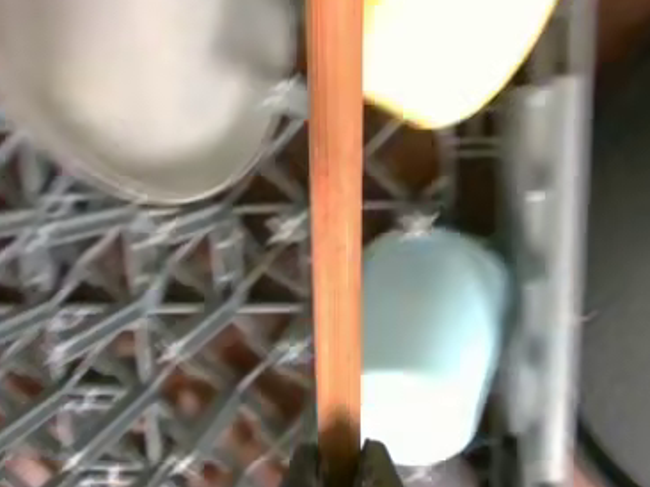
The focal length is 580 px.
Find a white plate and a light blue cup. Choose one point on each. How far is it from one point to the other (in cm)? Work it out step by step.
White plate: at (116, 71), depth ≈ 20.4 cm
Light blue cup: at (434, 349), depth ≈ 22.0 cm
Offset in the image plane ≈ 15.3 cm
Depth offset = 22.0 - 20.4 = 1.6 cm
Total distance = √(offset in the image plane² + depth offset²) = √(15.3² + 1.6²) = 15.4 cm
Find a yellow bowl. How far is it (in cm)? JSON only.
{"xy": [462, 29], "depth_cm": 18.4}
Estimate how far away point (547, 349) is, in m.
0.226
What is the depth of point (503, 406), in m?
0.290
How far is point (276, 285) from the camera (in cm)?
32.4
